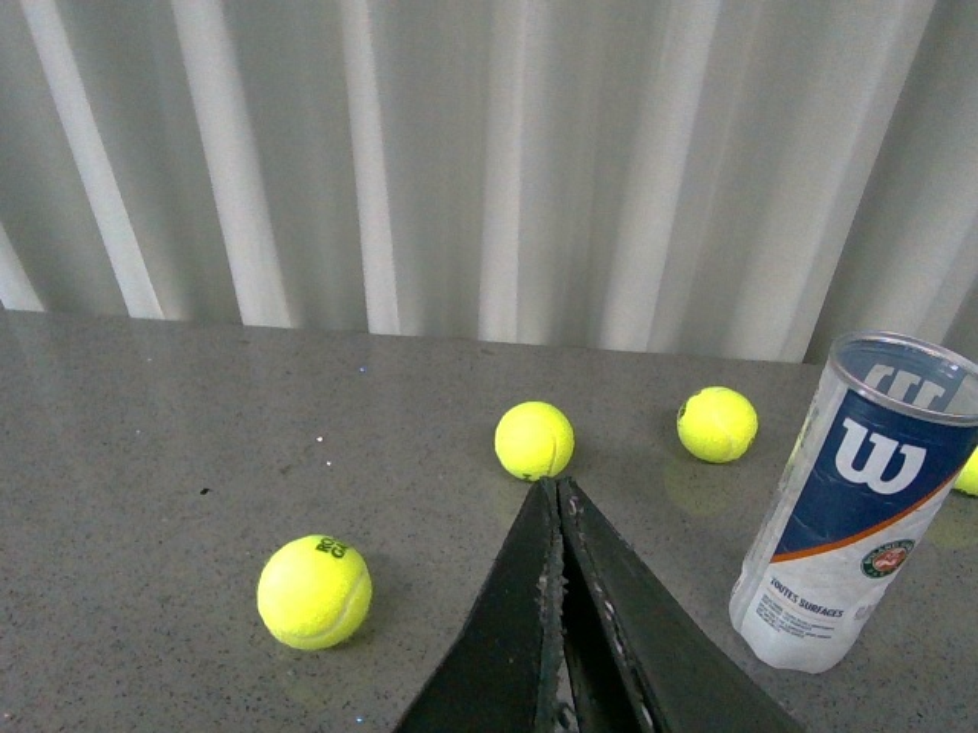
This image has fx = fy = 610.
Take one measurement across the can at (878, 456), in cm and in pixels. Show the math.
Physical size ≈ 20.8 cm
Endpoints: (793, 667), (925, 342)
Size in pixels = √((925 - 793)² + (667 - 342)²) = 351 px
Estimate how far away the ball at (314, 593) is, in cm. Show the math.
Physical size ≈ 6.5 cm
Endpoints: (289, 542), (339, 642)
Size in pixels = √((339 - 289)² + (642 - 542)²) = 112 px
Distance from the camera = focal length · physical size / size in pixels = 610 · 6.5 / 112 = 35.4 cm
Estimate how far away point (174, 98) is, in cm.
61.7
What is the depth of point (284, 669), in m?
0.36
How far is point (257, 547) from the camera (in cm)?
44.2
